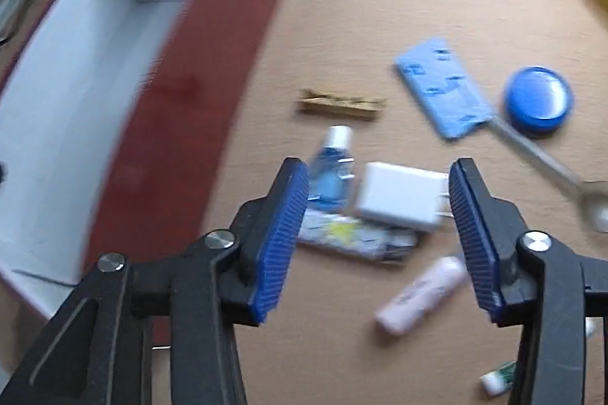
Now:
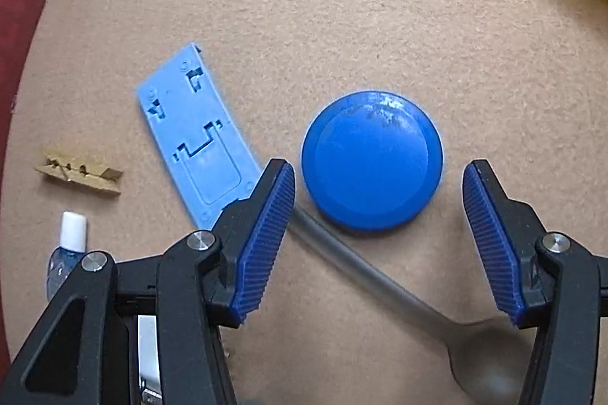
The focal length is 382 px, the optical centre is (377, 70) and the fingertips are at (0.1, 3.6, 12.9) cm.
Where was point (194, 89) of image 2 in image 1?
[442, 59]
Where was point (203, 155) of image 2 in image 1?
[446, 93]
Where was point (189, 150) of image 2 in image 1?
[436, 91]
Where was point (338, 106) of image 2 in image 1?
[525, 72]
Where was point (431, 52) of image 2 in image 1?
[559, 57]
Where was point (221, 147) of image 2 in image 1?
[459, 89]
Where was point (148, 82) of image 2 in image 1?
[402, 56]
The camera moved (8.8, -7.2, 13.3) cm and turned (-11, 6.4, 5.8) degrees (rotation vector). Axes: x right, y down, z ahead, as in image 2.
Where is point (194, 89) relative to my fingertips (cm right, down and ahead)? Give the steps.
Same point in image 1: (442, 59)
Lens distortion: too large to triangulate
Depth by eye ~ 14.5 cm
Right of the camera ~ -7.6 cm
Down from the camera ~ 0.8 cm
Offset = (right, down, depth) - fingertips = (-7.6, 0.8, 14.5) - (0.1, 3.6, 12.9) = (-7.7, -2.8, 1.6) cm
Between the fingers? no
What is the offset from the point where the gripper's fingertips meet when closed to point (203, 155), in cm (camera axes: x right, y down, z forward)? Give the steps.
Same point in image 1: (446, 93)
Lens distortion: too large to triangulate
Depth by eye ~ 13.6 cm
Right of the camera ~ -6.8 cm
Down from the camera ~ 3.3 cm
Offset = (right, down, depth) - fingertips = (-6.8, 3.3, 13.6) - (0.1, 3.6, 12.9) = (-6.9, -0.3, 0.7) cm
Between the fingers? no
